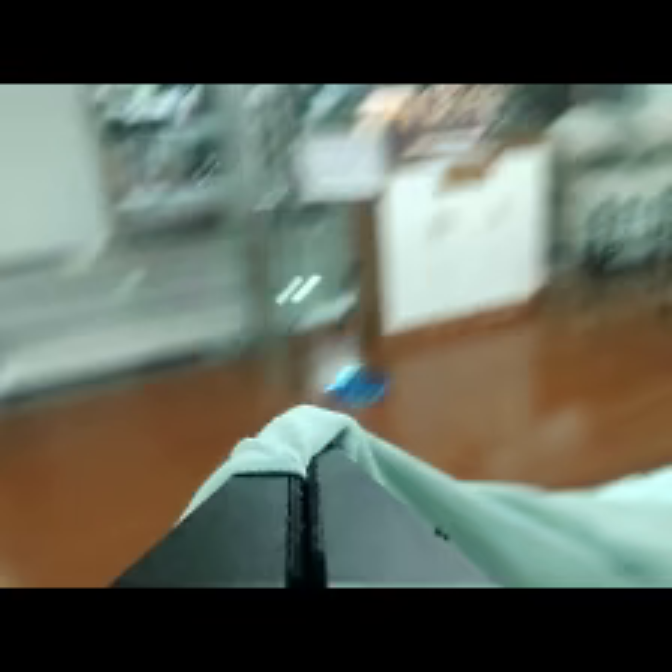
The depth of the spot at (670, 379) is 57.1 in.
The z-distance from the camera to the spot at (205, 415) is 55.0 in.
